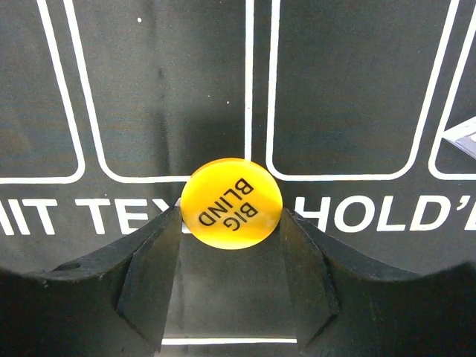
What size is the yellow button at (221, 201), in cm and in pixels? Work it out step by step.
Physical span ~ 4.9 cm
Edge pixels: (183, 191), (279, 216)
Apparent span = sqrt((279 - 183)**2 + (216 - 191)**2) = 99 px
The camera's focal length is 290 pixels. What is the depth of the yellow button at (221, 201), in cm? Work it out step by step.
Distance = focal length * physical span / apparent span = 290 * 4.9 / 99 = 14.4 cm
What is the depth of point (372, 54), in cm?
11.8
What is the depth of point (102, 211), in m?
0.15
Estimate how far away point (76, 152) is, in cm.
13.5
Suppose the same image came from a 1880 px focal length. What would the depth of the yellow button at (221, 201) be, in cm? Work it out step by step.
Distance = focal length * physical span / apparent span = 1880 * 4.9 / 99 = 93.1 cm
